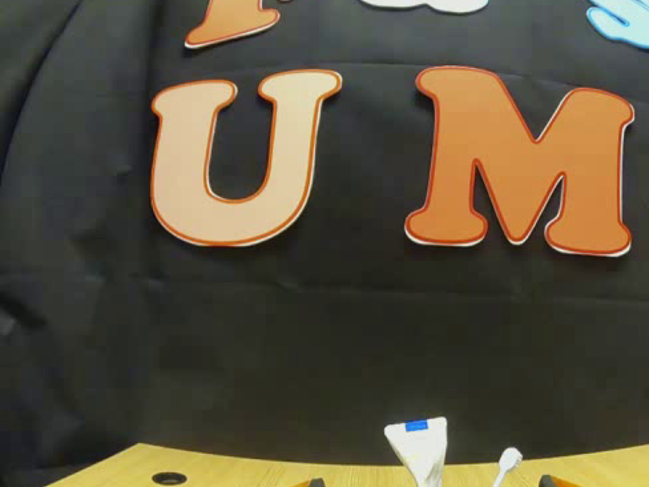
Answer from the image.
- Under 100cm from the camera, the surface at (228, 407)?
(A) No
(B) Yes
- B
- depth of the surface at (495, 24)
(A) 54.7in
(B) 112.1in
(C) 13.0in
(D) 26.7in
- D
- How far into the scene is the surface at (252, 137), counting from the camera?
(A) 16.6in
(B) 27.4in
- B
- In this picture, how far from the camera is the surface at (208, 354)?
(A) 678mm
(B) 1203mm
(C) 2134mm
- A
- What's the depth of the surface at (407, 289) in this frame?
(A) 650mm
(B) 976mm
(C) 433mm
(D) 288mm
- A
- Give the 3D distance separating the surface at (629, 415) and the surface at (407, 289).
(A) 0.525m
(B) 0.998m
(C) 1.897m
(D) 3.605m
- A
